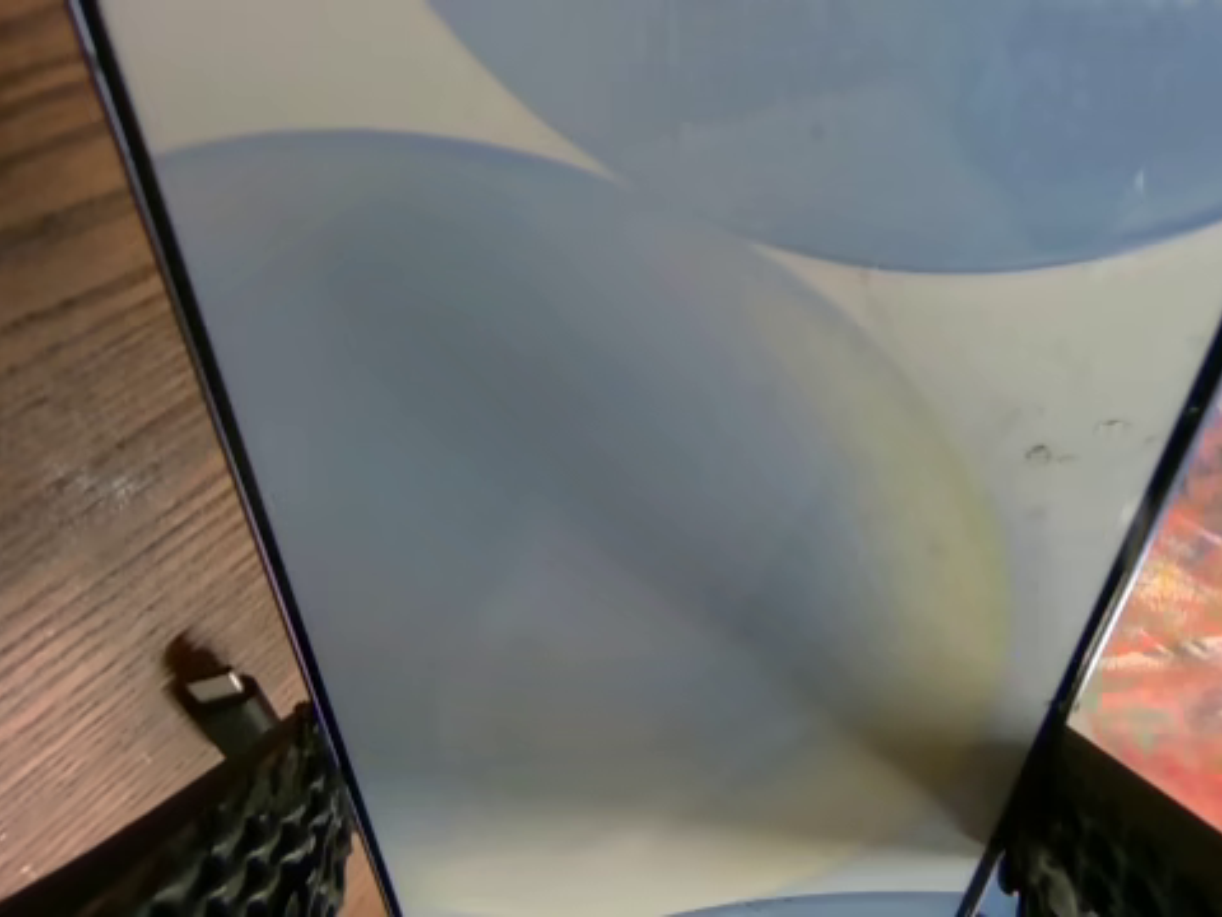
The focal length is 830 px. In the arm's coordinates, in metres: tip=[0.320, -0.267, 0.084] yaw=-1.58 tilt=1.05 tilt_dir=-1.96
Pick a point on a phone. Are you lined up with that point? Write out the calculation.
Phone: at (714, 304)
Spot straight below the gripper: (688, 752)
Error right in the image ≈ 0.003 m
Error up in the image ≈ 0.059 m
Image right, in the arm's axes = (cos(yaw), sin(yaw)) = (cos(-1.58), sin(-1.58)) = (-0.009, -1.000)
Image up, in the arm's axes = (-sin(yaw), cos(yaw)) = (1.000, -0.009)
Move = error right × image right + error up × image up = 0.003 × (-0.009, -1.000) + 0.059 × (1.000, -0.009) = (0.059, -0.004) m
Goal = tip + move = (0.320, -0.267) + (0.059, -0.004) = (0.379, -0.271) m
Distance to move = √(0.059² + (-0.004)²) = 0.059 m
Lined up (within 0.02 m)? 0.059 ≥ 0.02, so no
